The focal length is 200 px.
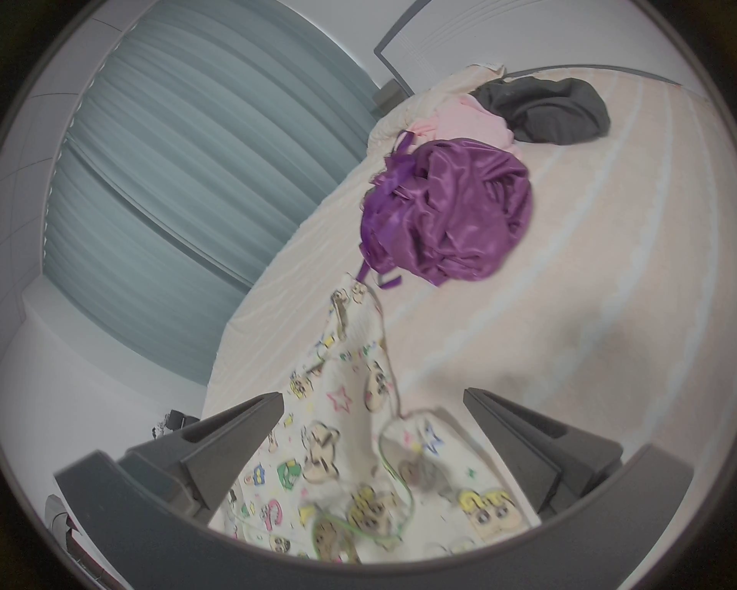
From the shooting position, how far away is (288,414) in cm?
26.9

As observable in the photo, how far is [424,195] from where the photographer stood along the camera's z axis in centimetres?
19.9

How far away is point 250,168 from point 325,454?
1.49m

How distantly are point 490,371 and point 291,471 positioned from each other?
0.27 metres

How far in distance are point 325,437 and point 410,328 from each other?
135mm

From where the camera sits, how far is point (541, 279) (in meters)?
0.14

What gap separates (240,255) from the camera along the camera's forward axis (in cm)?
130.1

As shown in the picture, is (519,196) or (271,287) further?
(271,287)

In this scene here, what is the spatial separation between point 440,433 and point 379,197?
0.28 m

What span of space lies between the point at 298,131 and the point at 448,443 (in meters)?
1.53

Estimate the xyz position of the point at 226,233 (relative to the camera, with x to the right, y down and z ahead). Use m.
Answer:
(-0.998, -0.440, 1.188)

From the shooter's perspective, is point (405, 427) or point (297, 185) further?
point (297, 185)

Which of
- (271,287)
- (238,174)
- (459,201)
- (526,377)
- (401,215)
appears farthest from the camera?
(238,174)

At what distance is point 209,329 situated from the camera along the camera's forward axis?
149.7 centimetres

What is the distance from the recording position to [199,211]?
1046 millimetres

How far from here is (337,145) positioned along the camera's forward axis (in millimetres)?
1120

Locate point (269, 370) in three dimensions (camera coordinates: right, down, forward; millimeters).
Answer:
(-214, 163, 392)

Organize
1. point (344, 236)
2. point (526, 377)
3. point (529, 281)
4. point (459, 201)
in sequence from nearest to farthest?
point (526, 377)
point (529, 281)
point (459, 201)
point (344, 236)

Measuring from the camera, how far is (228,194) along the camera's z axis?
1.07m

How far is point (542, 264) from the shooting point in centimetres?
14.3

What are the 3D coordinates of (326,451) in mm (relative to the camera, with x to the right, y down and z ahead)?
(-34, 128, 136)

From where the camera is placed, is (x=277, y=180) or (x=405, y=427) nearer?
(x=405, y=427)

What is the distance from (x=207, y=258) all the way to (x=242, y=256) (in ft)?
0.91
